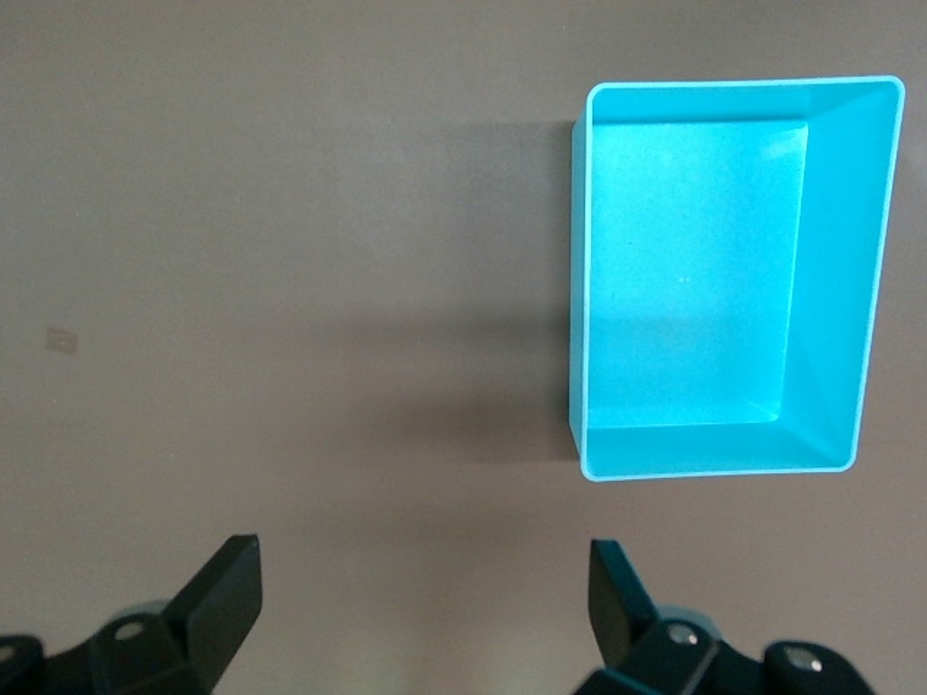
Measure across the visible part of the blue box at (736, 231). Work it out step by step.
Real span ≈ 31.7 cm
Edges: (734, 472), (738, 81)
Span in pixels = √((738 - 734)² + (472 - 81)²) = 391 px
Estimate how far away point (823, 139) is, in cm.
49.6
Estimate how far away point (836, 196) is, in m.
0.482
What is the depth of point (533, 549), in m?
0.605
